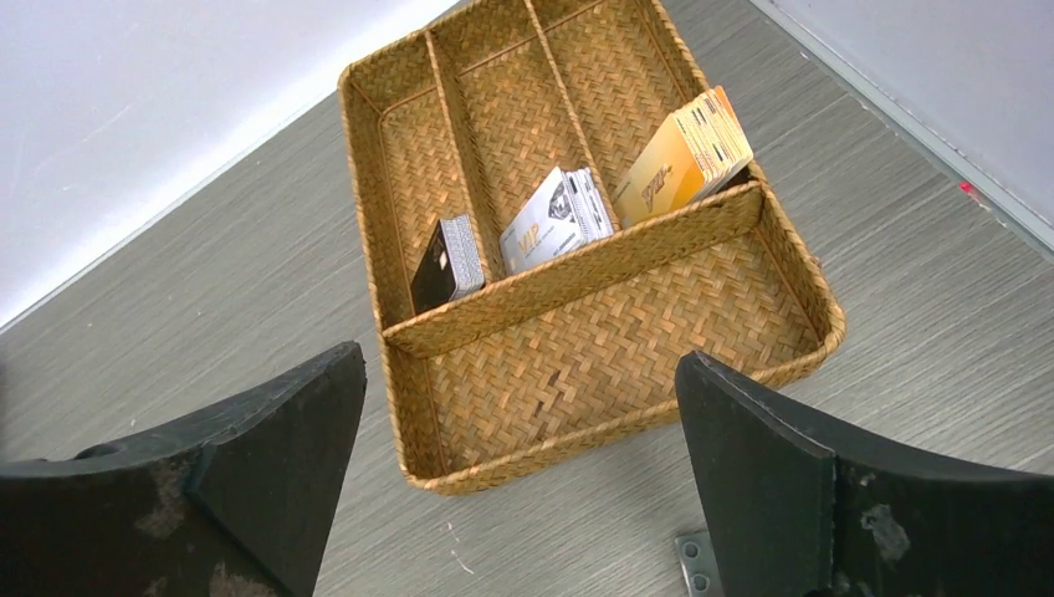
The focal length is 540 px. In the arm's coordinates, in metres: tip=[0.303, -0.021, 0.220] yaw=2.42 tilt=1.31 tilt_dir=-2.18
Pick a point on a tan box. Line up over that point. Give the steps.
Tan box: pixel (572, 336)
Where the gripper would land: (650, 454)
Gap right in the image ~ -0.046 m
Gap up in the image ~ 0.079 m
Image right, in the arm's axes = (cos(yaw), sin(yaw)) = (cos(2.42), sin(2.42)) = (-0.751, 0.661)
Image up, in the arm's axes = (-sin(yaw), cos(yaw)) = (-0.661, -0.751)
Move = gap right * image right + gap up * image up = -0.046 * (-0.751, 0.661) + 0.079 * (-0.661, -0.751) = (-0.018, -0.090) m
Target = tip + move = (0.303, -0.021) + (-0.018, -0.090) = (0.285, -0.111) m
Length of the move = sqrt((-0.018)**2 + (-0.090)**2) = 0.092 m
Already lined up (within 0.02 m)? 0.092 >= 0.02, so no
